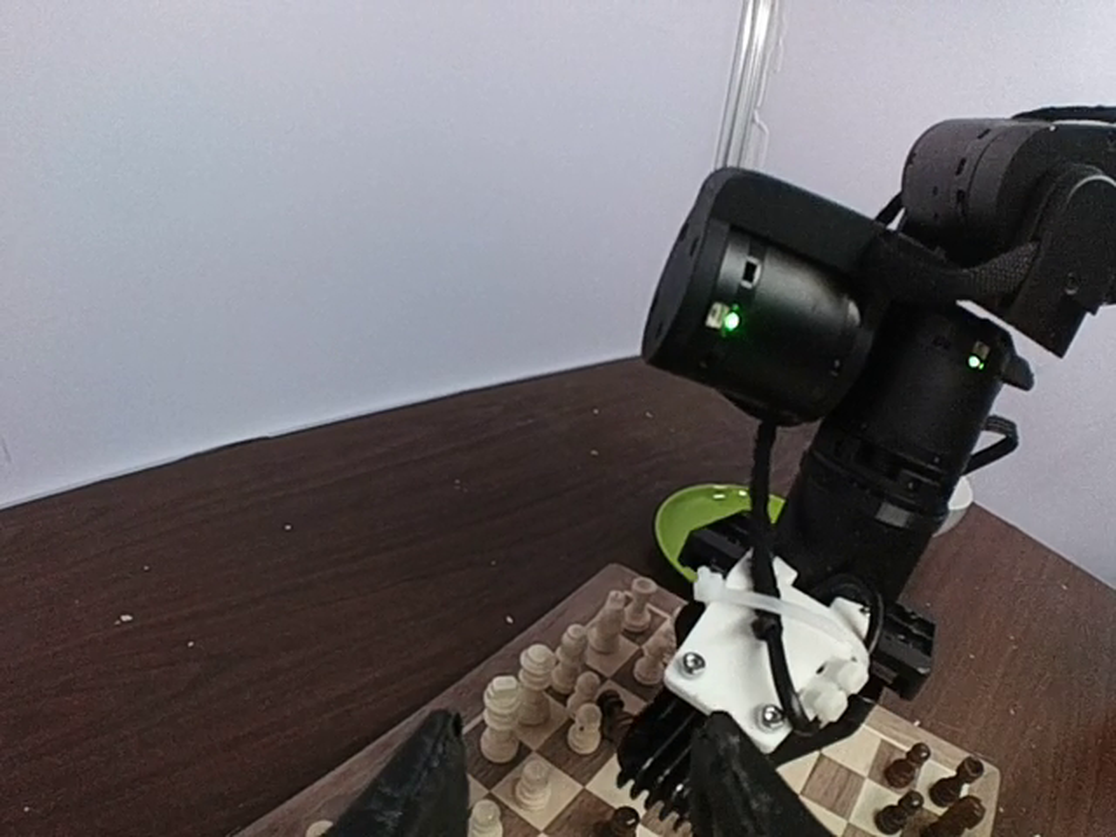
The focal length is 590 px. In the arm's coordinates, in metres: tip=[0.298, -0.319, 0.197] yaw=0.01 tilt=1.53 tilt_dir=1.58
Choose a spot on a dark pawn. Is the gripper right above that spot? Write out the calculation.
Dark pawn: at (900, 775)
Where the gripper would land: below the picture
Gap right in the picture ~ 0.190 m
Gap up in the picture ~ 0.076 m
Picture right, in the arm's axes = (cos(yaw), sin(yaw)) = (cos(0.01), sin(0.01)) = (1.000, 0.010)
Picture up, in the arm's axes = (-sin(yaw), cos(yaw)) = (-0.010, 1.000)
Move = gap right * picture right + gap up * picture up = 0.190 * (1.000, 0.010) + 0.076 * (-0.010, 1.000) = (0.189, 0.078) m
Target = tip + move = (0.298, -0.319) + (0.189, 0.078) = (0.487, -0.241) m
Distance to move = sqrt(0.189**2 + 0.078**2) = 0.204 m
Lined up (within 0.02 m)? 0.204 >= 0.02, so no
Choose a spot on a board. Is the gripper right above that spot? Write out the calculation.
Board: at (839, 780)
Where the gripper would land: below the picture
Gap right in the picture ~ 0.157 m
Gap up in the picture ~ 0.081 m
Picture right, in the arm's axes = (cos(yaw), sin(yaw)) = (cos(0.01), sin(0.01)) = (1.000, 0.010)
Picture up, in the arm's axes = (-sin(yaw), cos(yaw)) = (-0.010, 1.000)
Move = gap right * picture right + gap up * picture up = 0.157 * (1.000, 0.010) + 0.081 * (-0.010, 1.000) = (0.156, 0.083) m
Target = tip + move = (0.298, -0.319) + (0.156, 0.083) = (0.454, -0.236) m
Distance to move = sqrt(0.156**2 + 0.083**2) = 0.177 m
Lined up (within 0.02 m)? 0.177 >= 0.02, so no
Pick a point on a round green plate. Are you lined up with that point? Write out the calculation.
Round green plate: at (703, 504)
Where the gripper would land: below the picture
Gap right in the picture ~ 0.125 m
Gap up in the picture ~ 0.340 m
Picture right, in the arm's axes = (cos(yaw), sin(yaw)) = (cos(0.01), sin(0.01)) = (1.000, 0.010)
Picture up, in the arm's axes = (-sin(yaw), cos(yaw)) = (-0.010, 1.000)
Move = gap right * picture right + gap up * picture up = 0.125 * (1.000, 0.010) + 0.340 * (-0.010, 1.000) = (0.122, 0.341) m
Target = tip + move = (0.298, -0.319) + (0.122, 0.341) = (0.420, 0.022) m
Distance to move = sqrt(0.122**2 + 0.341**2) = 0.362 m
Lined up (within 0.02 m)? 0.362 >= 0.02, so no
